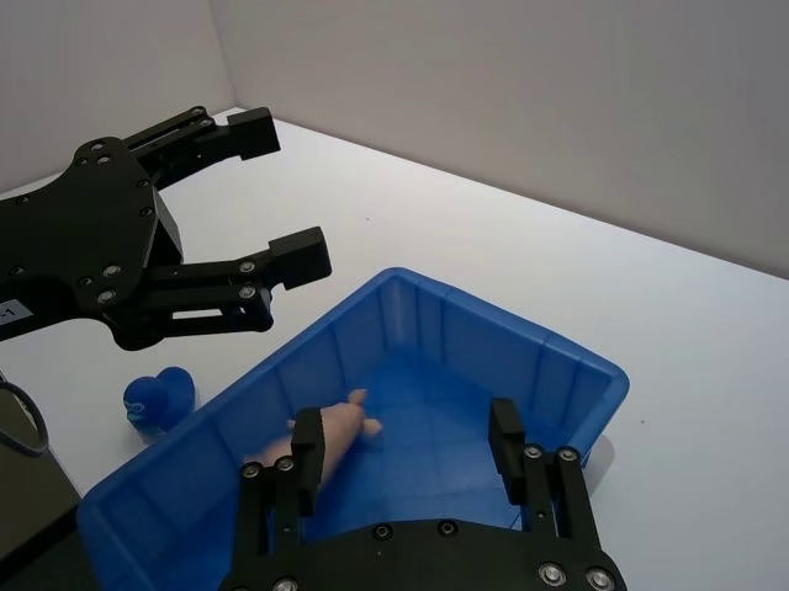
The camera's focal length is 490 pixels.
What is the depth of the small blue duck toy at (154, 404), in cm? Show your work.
Real span ≈ 4.7 cm
Endpoints: (127, 414), (195, 390)
Span in pixels = √((195 − 127)² + (414 − 390)²) = 72 px
Depth = focal length × real span ÷ span in pixels = 490 × 4.7 ÷ 72 = 32.0 cm
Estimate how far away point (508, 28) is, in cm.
47.1
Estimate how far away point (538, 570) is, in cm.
10.3
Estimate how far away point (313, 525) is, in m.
0.289
